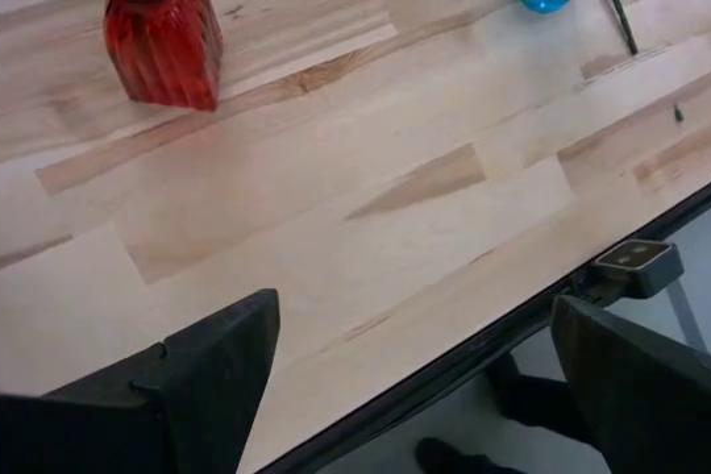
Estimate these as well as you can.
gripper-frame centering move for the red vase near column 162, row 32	11.3 centimetres to the left; 7.9 centimetres up
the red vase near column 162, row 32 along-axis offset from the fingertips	12.1 centimetres
